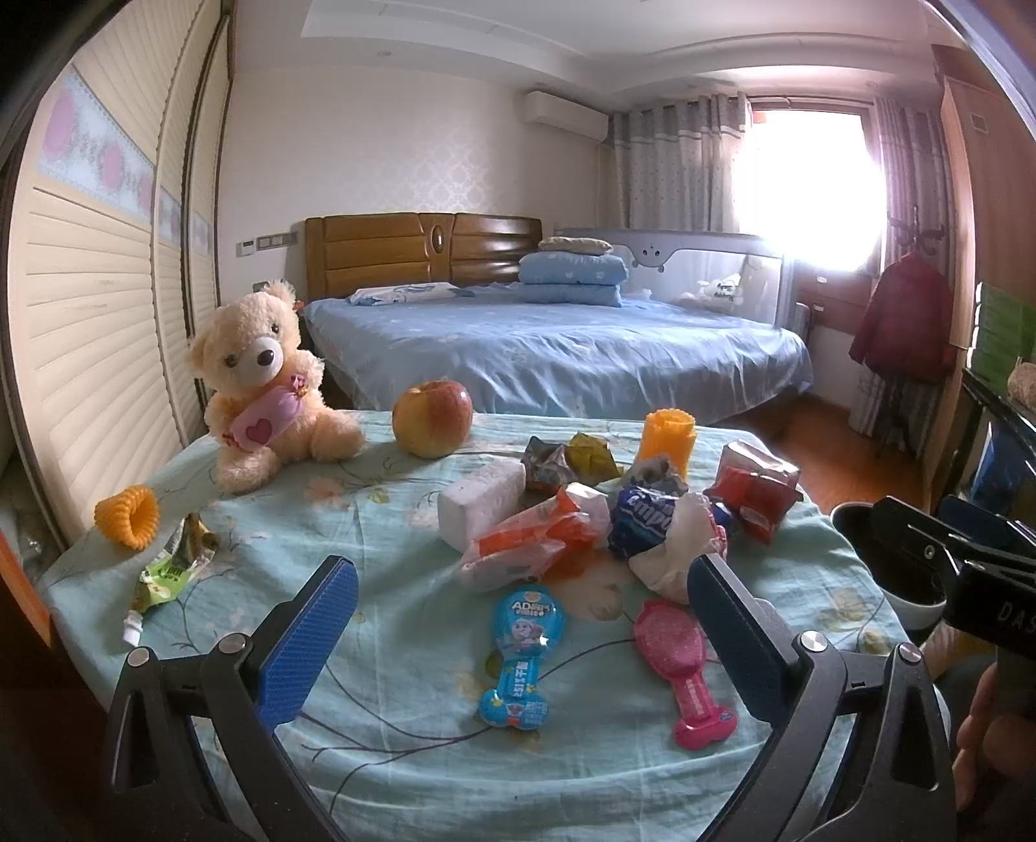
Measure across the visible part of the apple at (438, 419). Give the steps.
True size: about 9.0 cm
Endpoints: (392, 419), (472, 419)
Size in pixels = 472 - 392 = 80 px
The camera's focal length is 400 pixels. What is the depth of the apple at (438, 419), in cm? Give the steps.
Depth = focal length * true size / size in pixels = 400 * 9.0 / 80 = 45.0 cm
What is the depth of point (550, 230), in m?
2.912
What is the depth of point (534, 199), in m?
2.733
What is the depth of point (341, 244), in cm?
202.4
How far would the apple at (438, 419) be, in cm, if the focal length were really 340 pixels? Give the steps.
Depth = focal length * true size / size in pixels = 340 * 9.0 / 80 = 38.2 cm
